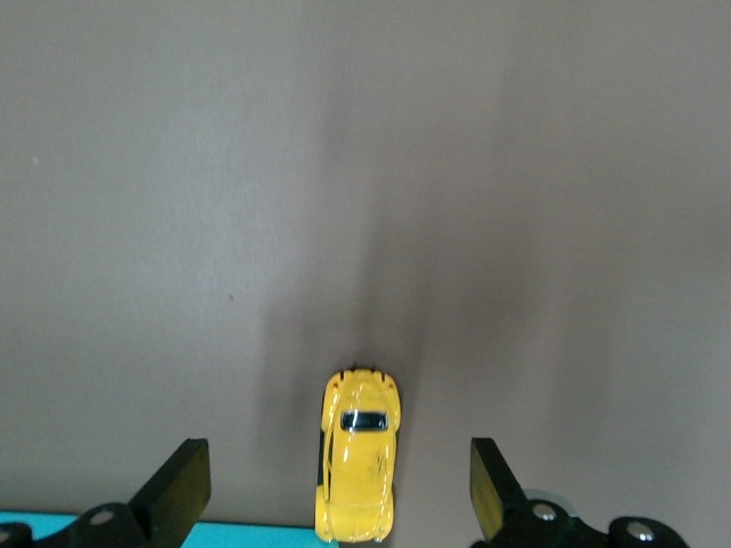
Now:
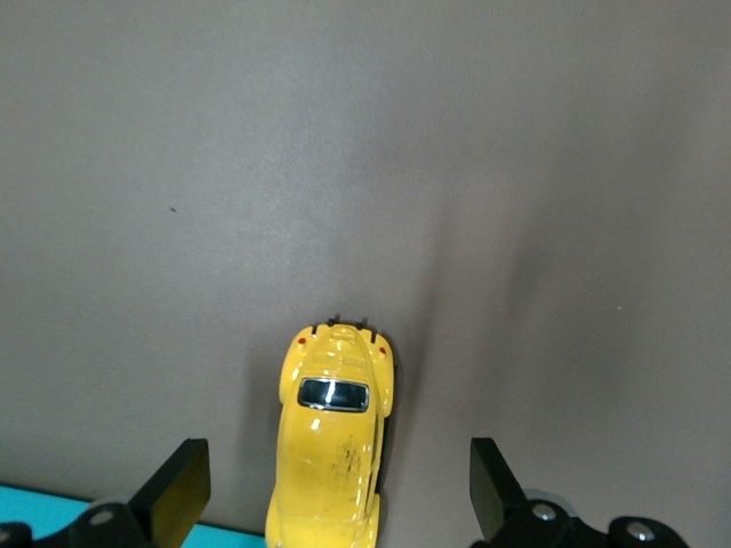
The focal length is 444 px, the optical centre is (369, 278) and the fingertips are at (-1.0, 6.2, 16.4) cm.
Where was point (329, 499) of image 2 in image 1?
[367, 491]
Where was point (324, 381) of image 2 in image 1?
[356, 412]
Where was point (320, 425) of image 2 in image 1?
[356, 442]
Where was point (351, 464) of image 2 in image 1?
[380, 466]
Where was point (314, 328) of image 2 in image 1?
[341, 375]
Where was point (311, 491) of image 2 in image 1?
[354, 488]
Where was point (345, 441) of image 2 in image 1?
[376, 451]
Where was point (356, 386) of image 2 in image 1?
[378, 413]
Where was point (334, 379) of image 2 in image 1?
[362, 410]
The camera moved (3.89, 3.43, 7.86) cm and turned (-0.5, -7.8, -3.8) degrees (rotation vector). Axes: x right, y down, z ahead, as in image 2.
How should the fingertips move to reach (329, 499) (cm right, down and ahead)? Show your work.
Same point in image 1: (367, 491)
Lens distortion: small
Without the rotation = (367, 491) rotated by (0.5, 7.8, 3.8) degrees = (414, 489)
Parallax in x = 414 - 329 = 85 px
Pixels from centre = 414 - 369 = 45 px
Depth = (focal length * move right - pixels from centre * move ahead) / parallax = (444 * 3.89 - 45 * 7.86) / 85 = (1727.16 - 353.7) / 85 = 1373.46 / 85 = 16.2 cm
Right of the camera = (x - centre x) * depth / focal length = (329 - 369) * 16.2 / 444 = -1.5 cm
Down from the camera = (y - centre y) * depth / focal length = (499 - 278) * 16.2 / 444 = 8.1 cm
From the fingertips = (right, down, depth) - fingertips = (-1.5, 8.1, 16.2) - (-1.0, 6.2, 16.4) = (-0.5, 1.9, -0.2) cm
Between the fingers? no
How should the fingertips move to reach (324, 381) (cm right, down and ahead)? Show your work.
Same point in image 1: (356, 412)
Lens distortion: small
Without the rotation = (356, 412) rotated by (0.5, 7.8, 3.8) degrees = (408, 409)
Parallax in x = 408 - 324 = 84 px
Pixels from centre = 408 - 369 = 39 px
Depth = (focal length * move right - pixels from centre * move ahead) / parallax = (444 * 3.89 - 39 * 7.86) / 84 = (1727.16 - 306.54) / 84 = 1420.62 / 84 = 16.9 cm
Right of the camera = (x - centre x) * depth / focal length = (324 - 369) * 16.9 / 444 = -1.7 cm
Down from the camera = (y - centre y) * depth / focal length = (381 - 278) * 16.9 / 444 = 3.9 cm
From the fingertips = (right, down, depth) - fingertips = (-1.7, 3.9, 16.9) - (-1.0, 6.2, 16.4) = (-0.7, -2.3, 0.5) cm
Between the fingers? no
